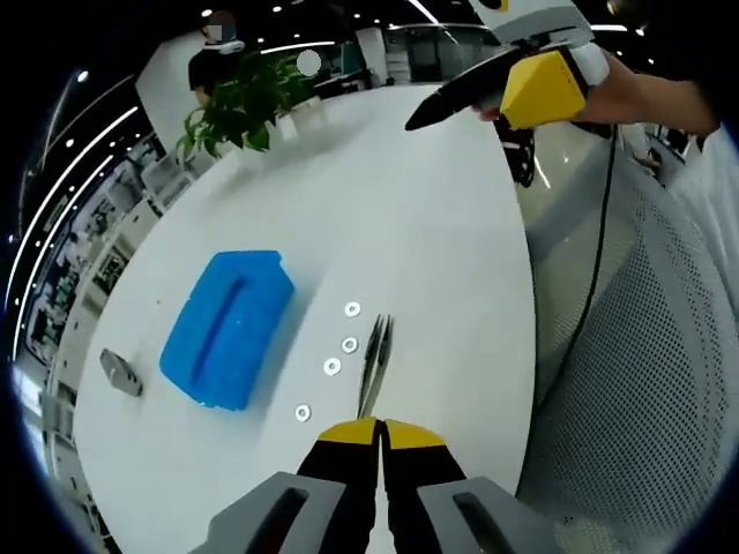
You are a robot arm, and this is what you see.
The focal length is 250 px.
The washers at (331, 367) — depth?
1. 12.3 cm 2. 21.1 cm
2
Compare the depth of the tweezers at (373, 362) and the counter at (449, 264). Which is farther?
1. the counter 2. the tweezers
1
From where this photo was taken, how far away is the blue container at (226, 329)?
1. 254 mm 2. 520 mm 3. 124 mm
1
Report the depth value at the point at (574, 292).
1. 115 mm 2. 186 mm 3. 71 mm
2
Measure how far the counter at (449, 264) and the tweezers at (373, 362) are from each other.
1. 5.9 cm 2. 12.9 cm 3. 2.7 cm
2
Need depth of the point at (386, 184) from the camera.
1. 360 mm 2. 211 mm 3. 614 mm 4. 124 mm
1
